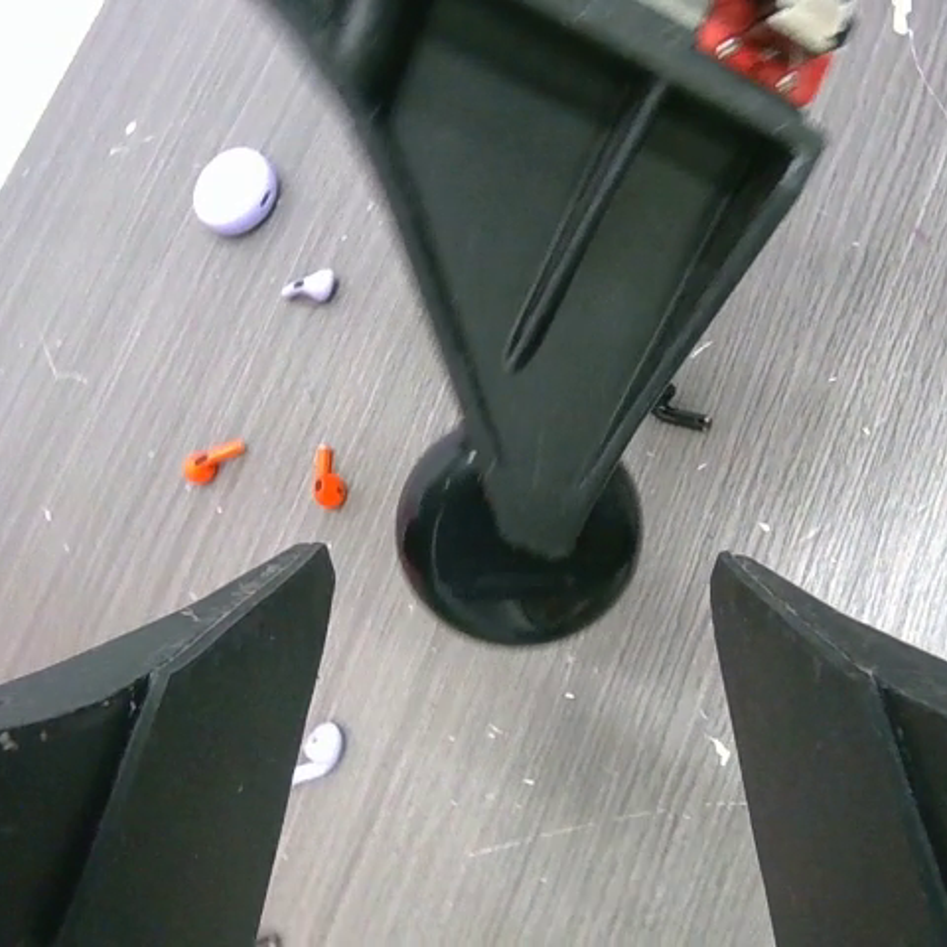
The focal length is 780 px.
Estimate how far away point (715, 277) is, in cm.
11.9
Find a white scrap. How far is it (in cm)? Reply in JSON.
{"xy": [310, 287], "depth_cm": 38.1}
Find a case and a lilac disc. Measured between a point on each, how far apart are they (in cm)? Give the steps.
Case: at (490, 602), depth ≈ 14.9 cm
Lilac disc: at (233, 194), depth ≈ 41.3 cm
Gap across the image ≈ 23.2 cm
Depth gap = 41.3 − 14.9 = 26.4 cm
Straight-line distance = √(gap across the image² + depth gap²) = √(23.2² + 26.4²) = 35.1 cm
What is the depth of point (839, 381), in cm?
28.3
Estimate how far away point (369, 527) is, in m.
0.342
